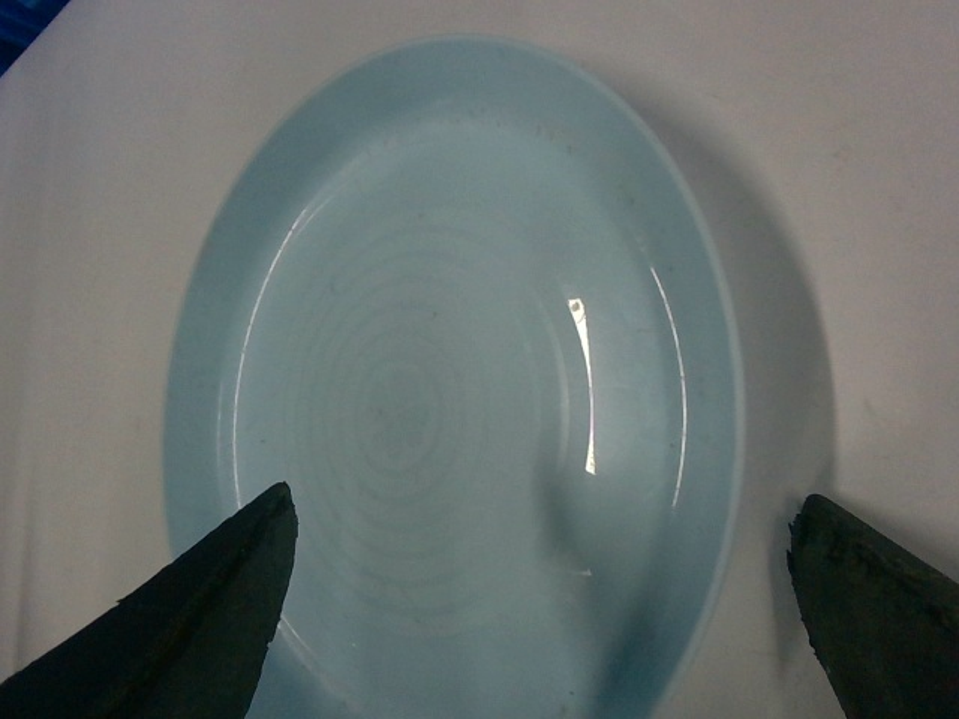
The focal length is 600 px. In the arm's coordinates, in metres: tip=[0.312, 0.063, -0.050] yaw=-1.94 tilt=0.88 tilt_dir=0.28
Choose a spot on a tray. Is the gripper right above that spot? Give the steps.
Tray: pixel (450, 390)
Going straight down, the gripper lands at: (608, 501)
Gap right in the picture ≈ -0.043 m
Gap up in the picture ≈ 0.024 m
Picture right, in the arm's axes = (cos(yaw), sin(yaw)) = (cos(-1.94), sin(-1.94)) = (-0.361, -0.933)
Picture up, in the arm's axes = (-sin(yaw), cos(yaw)) = (0.933, -0.361)
Move = gap right × picture right + gap up × picture up = -0.043 × (-0.361, -0.933) + 0.024 × (0.933, -0.361) = (0.038, 0.031) m
Target = tip + move = (0.312, 0.063) + (0.038, 0.031) = (0.350, 0.094) m
Length of the move = √(0.038² + 0.031²) = 0.049 m
Lined up (within 0.02 m)? 0.049 ≥ 0.02, so no
